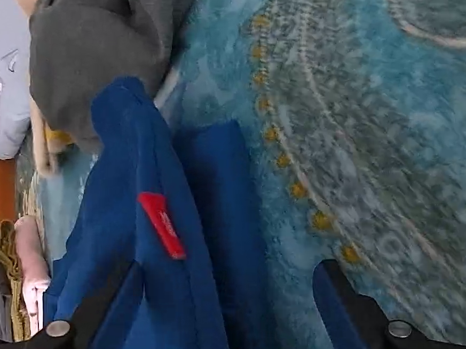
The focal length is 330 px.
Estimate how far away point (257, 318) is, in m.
0.129
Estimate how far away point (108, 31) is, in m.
0.205
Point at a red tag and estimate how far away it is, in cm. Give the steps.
Pixel: (154, 204)
Edges: (147, 192), (184, 258)
Size in the image = √((184 − 147)² + (258 − 192)²) = 76 px
Actual size ≈ 3.1 cm
Distance = focal length × actual size / size in the image = 330 × 3.1 / 76 = 13.5 cm
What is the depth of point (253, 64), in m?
0.151
